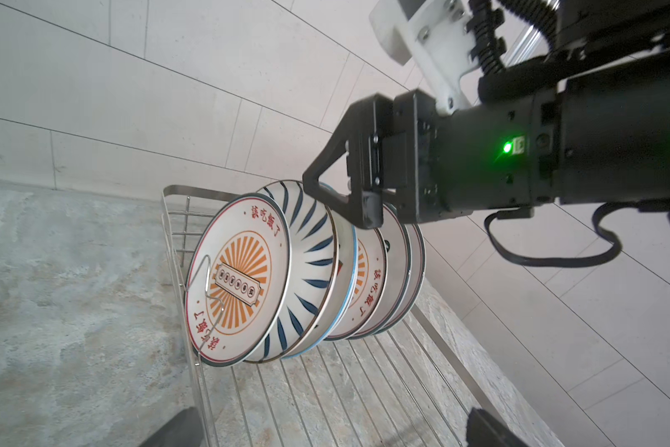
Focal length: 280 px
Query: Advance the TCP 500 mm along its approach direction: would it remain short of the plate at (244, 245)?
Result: No.
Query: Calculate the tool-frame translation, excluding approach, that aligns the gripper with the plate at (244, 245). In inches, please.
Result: Shift 3.9 in left and 1.6 in down.
